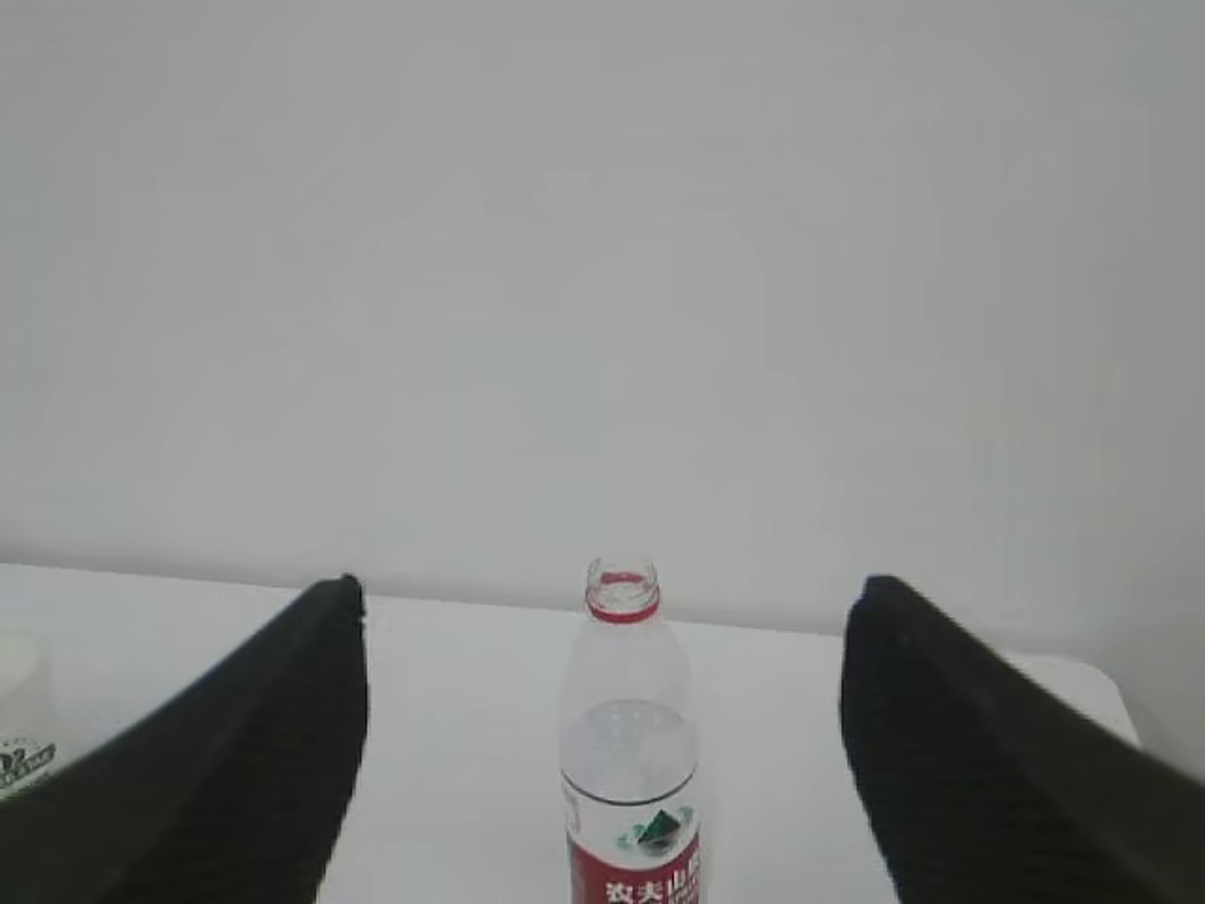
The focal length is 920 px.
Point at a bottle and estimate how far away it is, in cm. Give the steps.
Position in the image: (633, 773)
Edges: (560, 738), (695, 728)
Span in the image = sqrt((695 - 560)^2 + (738 - 728)^2) = 135 px
True span ≈ 6.0 cm
Distance from the camera = focal length * true span / span in the image = 920 * 6.0 / 135 = 40.9 cm
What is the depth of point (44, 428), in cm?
75.5
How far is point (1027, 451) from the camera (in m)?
0.61
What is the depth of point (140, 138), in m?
0.63
